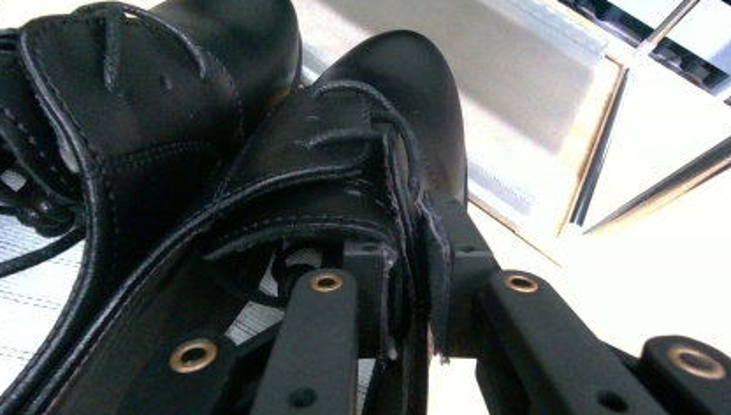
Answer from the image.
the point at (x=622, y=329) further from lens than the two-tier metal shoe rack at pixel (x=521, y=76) No.
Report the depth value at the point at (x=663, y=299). Approximately 0.229 m.
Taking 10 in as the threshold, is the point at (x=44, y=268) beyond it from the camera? No.
